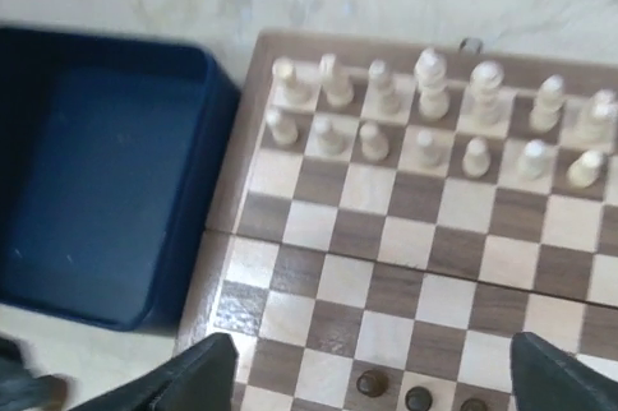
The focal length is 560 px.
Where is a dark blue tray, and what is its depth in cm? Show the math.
Location: (61, 221)
Opposite edges: (35, 309), (110, 38)
Size in the image = √((110 - 35)² + (309 - 38)²) = 281 px
True size ≈ 19.6 cm
Distance from the camera = focal length · true size / size in the image = 560 · 19.6 / 281 = 39.1 cm
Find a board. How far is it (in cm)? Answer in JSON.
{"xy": [381, 264], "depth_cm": 33.3}
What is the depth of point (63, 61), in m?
0.412
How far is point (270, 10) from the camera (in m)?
0.403
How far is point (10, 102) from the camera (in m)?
0.405
